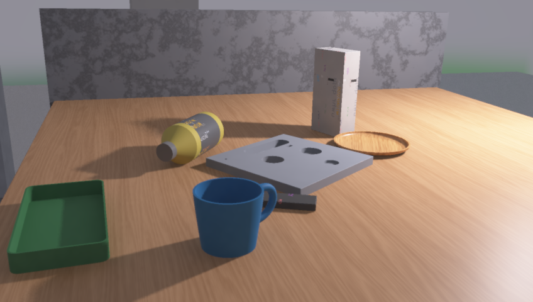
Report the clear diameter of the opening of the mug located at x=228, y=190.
~7.5 centimetres.

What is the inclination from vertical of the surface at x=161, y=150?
~0°.

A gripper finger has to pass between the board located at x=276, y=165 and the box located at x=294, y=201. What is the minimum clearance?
~0.9 centimetres.

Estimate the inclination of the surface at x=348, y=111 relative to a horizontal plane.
~90°.

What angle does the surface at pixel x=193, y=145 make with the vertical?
~8°.

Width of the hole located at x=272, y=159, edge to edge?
~3.7 centimetres.

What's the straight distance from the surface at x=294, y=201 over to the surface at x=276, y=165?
~13.6 centimetres.

